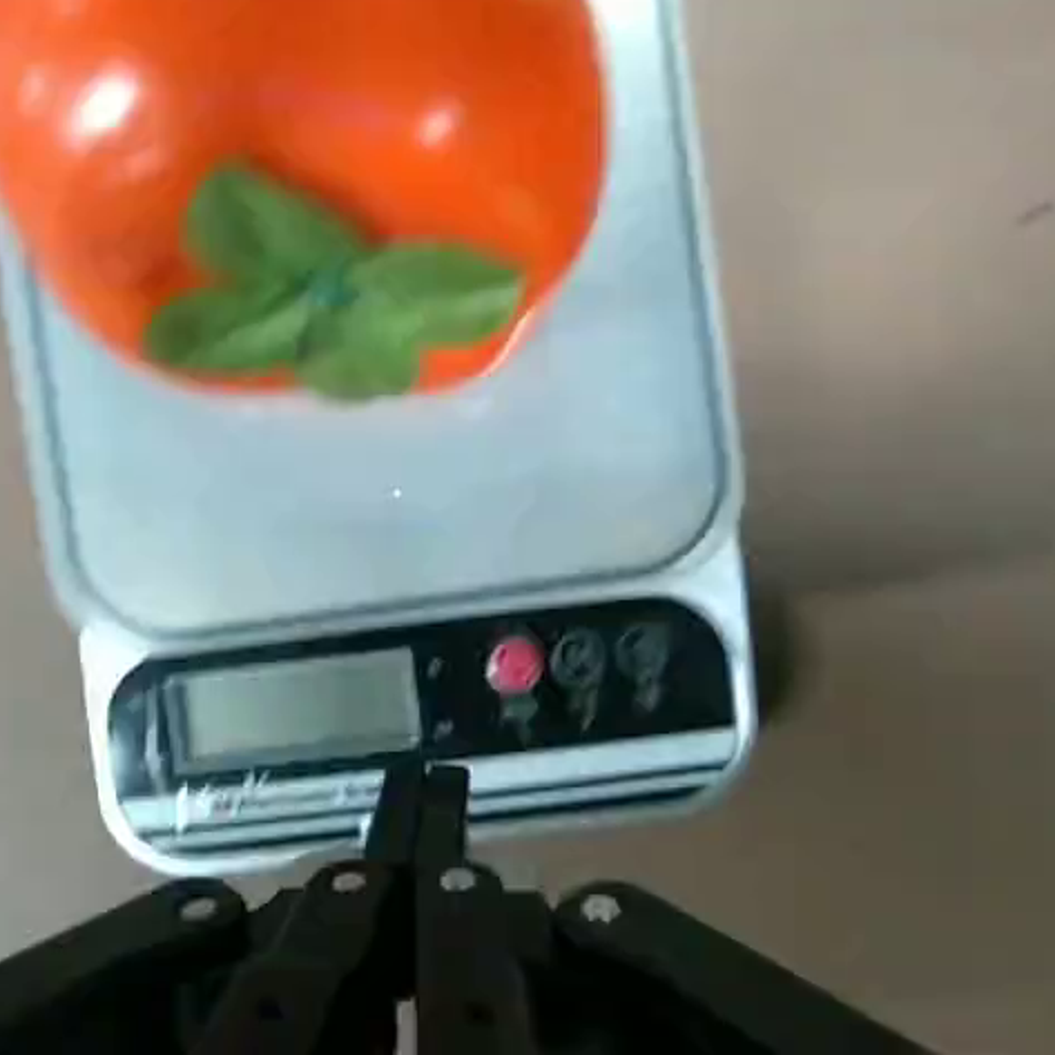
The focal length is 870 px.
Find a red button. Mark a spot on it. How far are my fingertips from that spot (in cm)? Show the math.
Where the fingertips would meet: at (430, 813), depth ≈ 15.6 cm
Red button: at (518, 665), depth ≈ 19.7 cm
Ahead = object depth - fingertip depth = 19.7 - 15.6 = 4.1 cm
Right of the fingertips ≈ 1.8 cm
Down from the fingertips ≈ -2.0 cm
Straight-line distance = √(ahead² + right² + down²) = √(4.1² + 1.8² + (-2.0)²) = 4.9 cm
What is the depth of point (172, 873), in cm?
19.6
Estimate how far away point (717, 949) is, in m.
0.095
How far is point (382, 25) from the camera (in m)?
0.096
